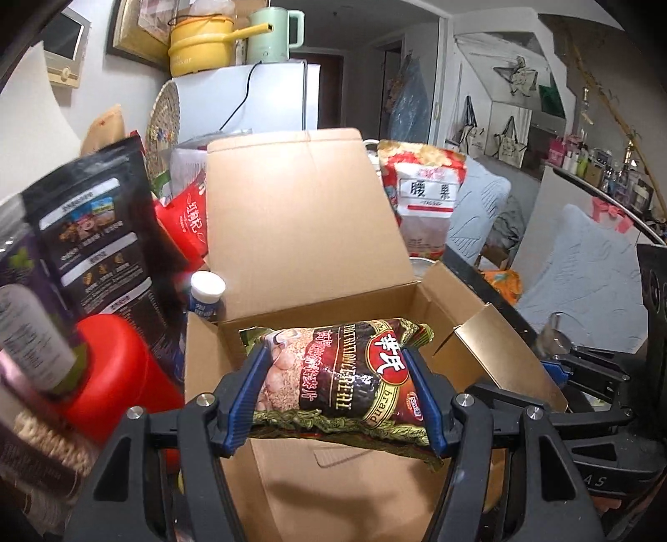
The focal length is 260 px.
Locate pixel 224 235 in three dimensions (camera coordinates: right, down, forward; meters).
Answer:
(-0.117, -0.050, 0.257)

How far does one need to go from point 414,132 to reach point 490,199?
1608 mm

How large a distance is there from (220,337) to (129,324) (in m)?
0.094

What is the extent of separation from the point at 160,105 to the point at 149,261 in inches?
14.12

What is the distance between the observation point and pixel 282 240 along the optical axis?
0.892 feet

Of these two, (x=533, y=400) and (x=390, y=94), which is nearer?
(x=533, y=400)

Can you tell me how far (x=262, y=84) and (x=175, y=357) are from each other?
832 millimetres

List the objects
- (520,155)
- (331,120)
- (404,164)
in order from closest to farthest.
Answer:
(404,164), (520,155), (331,120)

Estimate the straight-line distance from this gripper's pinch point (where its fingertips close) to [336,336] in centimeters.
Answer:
1.7

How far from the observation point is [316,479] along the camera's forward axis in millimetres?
191

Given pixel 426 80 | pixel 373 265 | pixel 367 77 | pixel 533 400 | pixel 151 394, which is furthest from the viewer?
pixel 367 77

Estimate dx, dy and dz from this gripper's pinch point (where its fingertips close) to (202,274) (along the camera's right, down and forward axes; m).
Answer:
(-0.120, -0.041, 0.085)

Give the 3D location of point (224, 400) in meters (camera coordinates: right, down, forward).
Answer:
(-0.037, 0.041, 0.076)

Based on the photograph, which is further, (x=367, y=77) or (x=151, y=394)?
(x=367, y=77)

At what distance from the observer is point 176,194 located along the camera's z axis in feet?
1.245

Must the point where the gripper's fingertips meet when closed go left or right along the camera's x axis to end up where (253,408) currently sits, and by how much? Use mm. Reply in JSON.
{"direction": "left", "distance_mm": 30}

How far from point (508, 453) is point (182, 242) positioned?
292 mm

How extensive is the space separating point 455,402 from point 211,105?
0.932 m

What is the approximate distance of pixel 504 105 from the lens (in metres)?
1.498

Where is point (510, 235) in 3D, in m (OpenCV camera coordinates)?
(1.365, -0.356, 1.604)

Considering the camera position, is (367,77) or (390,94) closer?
(390,94)

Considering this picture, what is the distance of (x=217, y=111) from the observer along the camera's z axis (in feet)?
2.096

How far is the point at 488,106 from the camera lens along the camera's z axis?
1.495m

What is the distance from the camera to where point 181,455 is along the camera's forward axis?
0.157 feet

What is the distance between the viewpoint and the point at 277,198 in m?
0.285

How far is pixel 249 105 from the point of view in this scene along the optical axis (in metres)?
0.665

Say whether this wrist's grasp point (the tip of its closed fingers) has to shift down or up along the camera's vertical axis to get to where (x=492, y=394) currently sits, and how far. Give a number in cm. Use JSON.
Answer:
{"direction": "down", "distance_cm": 2.7}
